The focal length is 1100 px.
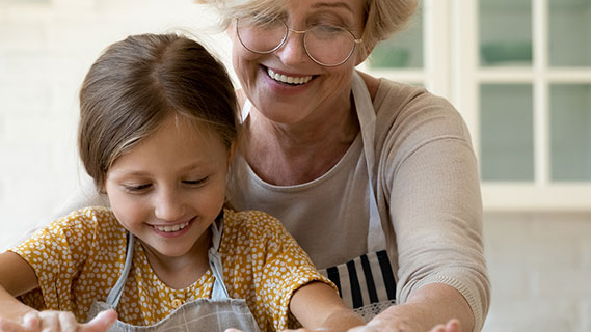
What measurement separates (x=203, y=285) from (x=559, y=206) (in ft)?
6.43

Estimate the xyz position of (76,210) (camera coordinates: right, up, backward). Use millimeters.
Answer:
(-352, -71, -1757)

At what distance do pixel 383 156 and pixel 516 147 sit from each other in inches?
65.7

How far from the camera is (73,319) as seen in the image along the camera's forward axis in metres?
1.16

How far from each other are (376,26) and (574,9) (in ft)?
5.82

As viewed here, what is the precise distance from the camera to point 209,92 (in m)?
1.63

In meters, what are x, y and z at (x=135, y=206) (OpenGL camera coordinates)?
(-0.23, -0.06, -1.56)

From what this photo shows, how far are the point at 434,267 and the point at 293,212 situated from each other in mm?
440

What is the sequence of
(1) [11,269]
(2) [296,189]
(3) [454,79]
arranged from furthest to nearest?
(3) [454,79]
(2) [296,189]
(1) [11,269]

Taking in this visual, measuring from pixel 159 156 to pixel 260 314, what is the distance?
0.28 m

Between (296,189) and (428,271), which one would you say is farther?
(296,189)

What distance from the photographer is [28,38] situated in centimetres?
363

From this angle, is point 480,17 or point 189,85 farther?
point 480,17

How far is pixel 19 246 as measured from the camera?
1.55 meters

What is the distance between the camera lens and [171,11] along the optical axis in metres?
3.68

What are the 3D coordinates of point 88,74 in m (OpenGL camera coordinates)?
(-0.32, 0.14, -1.72)

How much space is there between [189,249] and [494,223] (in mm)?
2270

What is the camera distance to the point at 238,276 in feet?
5.35

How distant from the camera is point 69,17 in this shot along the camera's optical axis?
143 inches

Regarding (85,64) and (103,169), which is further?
(85,64)

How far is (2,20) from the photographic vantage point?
11.9 feet

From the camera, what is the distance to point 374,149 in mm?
1833

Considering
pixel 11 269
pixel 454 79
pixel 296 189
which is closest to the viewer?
pixel 11 269
